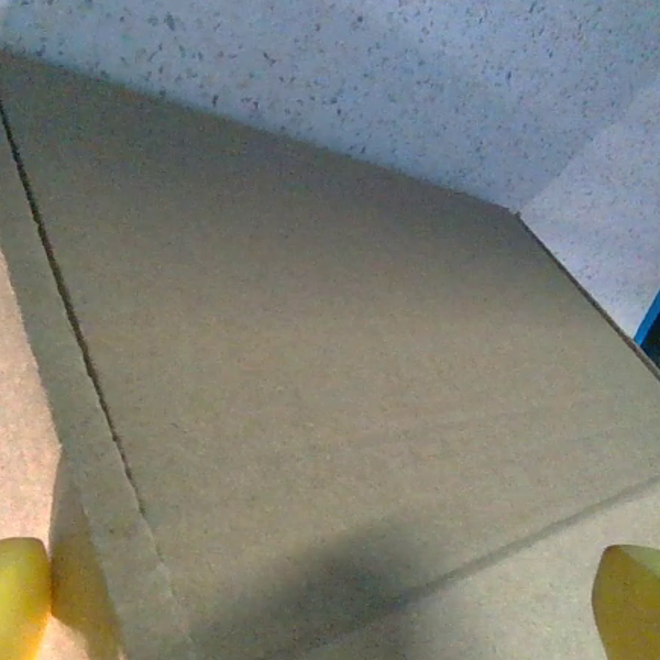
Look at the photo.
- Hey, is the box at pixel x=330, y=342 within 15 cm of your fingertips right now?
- Yes
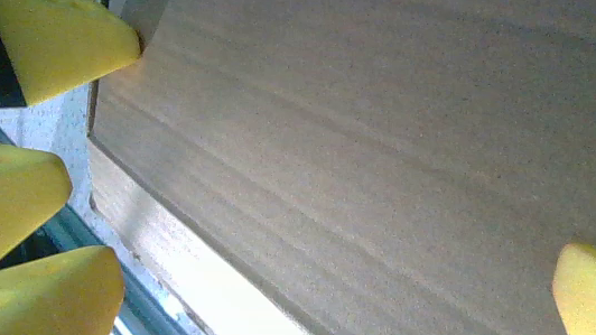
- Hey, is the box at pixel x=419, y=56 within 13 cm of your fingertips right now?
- Yes
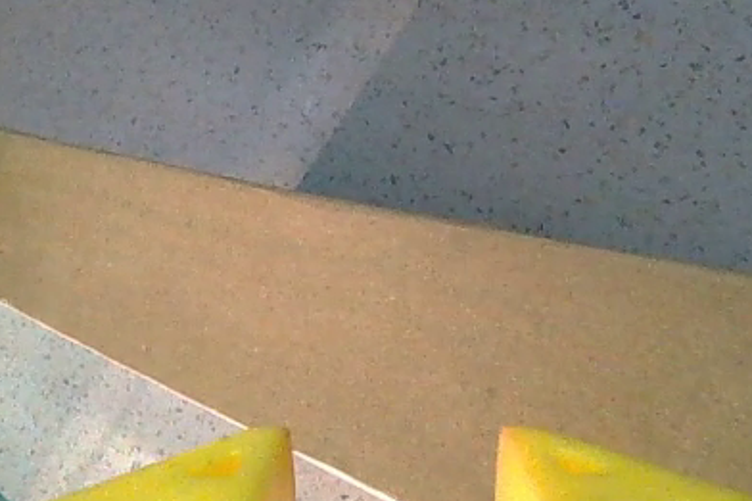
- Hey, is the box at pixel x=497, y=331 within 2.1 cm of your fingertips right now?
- No
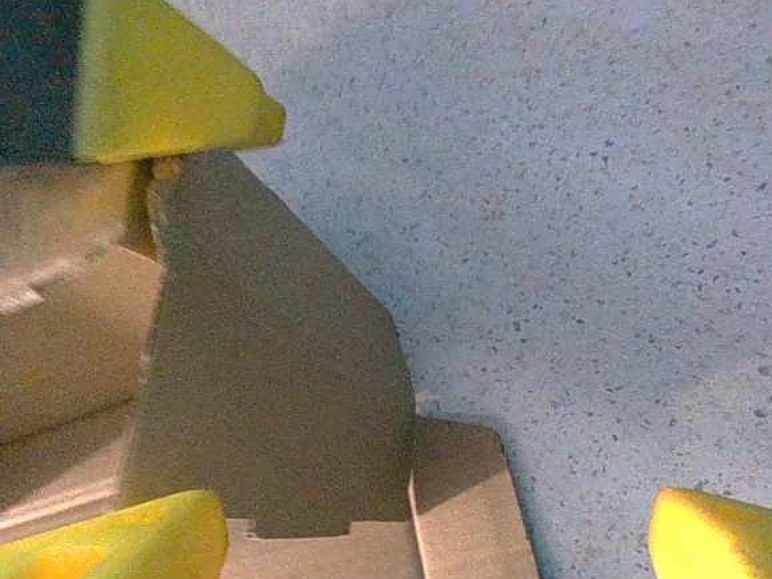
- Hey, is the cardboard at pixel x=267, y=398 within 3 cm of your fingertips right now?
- No
